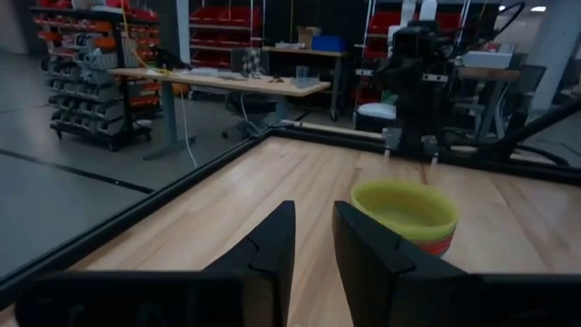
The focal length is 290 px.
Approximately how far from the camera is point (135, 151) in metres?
3.18

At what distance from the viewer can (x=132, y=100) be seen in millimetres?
3579

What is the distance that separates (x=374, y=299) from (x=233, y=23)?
18.573 ft

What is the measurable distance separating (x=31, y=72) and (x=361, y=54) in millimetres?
5791

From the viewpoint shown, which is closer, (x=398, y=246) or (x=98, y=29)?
(x=398, y=246)

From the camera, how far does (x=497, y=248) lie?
39.6 cm

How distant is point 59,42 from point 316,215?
4068mm

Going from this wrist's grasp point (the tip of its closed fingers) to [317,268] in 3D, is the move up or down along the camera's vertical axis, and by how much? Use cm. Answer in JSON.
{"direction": "down", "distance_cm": 9.6}

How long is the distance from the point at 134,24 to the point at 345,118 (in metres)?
3.17

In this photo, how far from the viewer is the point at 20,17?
5.16 meters

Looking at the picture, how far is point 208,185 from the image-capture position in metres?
0.52

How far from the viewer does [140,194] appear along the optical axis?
7.658 feet

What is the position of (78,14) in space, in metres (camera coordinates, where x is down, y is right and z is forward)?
(-1.555, -2.194, 2.979)

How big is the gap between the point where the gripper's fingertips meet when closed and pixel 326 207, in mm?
365

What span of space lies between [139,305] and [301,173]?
572 mm

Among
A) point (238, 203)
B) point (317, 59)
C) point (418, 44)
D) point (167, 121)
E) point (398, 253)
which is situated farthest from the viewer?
point (317, 59)

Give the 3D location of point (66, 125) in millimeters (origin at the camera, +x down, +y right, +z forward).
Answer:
(-473, -2609, 3359)

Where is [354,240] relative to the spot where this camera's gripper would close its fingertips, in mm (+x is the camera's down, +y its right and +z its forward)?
(1, 7, -29)

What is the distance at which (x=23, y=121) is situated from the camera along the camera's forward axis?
150.46 inches

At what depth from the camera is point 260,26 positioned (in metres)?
5.00

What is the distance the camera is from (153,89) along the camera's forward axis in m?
3.87

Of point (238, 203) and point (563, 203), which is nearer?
point (238, 203)

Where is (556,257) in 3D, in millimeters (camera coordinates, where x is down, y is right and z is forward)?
(121, 353, 388)

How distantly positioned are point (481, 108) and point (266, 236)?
262.6cm

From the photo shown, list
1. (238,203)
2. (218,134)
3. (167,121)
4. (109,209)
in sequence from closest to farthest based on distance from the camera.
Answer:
(238,203)
(109,209)
(167,121)
(218,134)

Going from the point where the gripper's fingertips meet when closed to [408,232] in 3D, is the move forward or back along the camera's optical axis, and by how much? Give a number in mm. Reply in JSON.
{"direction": "forward", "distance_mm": 178}

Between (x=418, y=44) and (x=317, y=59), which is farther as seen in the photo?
(x=317, y=59)
